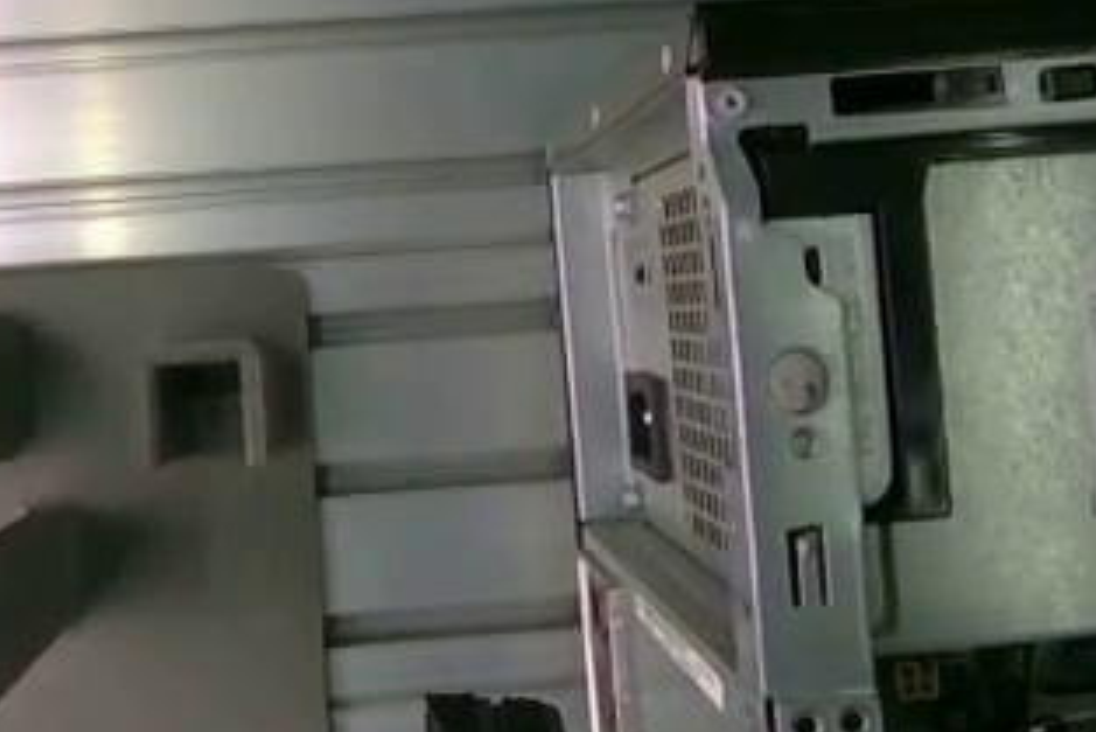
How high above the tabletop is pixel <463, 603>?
Roughly 0.0 cm

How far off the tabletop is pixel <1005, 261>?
Roughly 15.8 cm

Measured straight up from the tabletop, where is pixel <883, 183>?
Roughly 16.8 cm

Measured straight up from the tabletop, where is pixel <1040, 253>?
Roughly 15.8 cm

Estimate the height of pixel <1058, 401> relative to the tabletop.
Roughly 15.8 cm

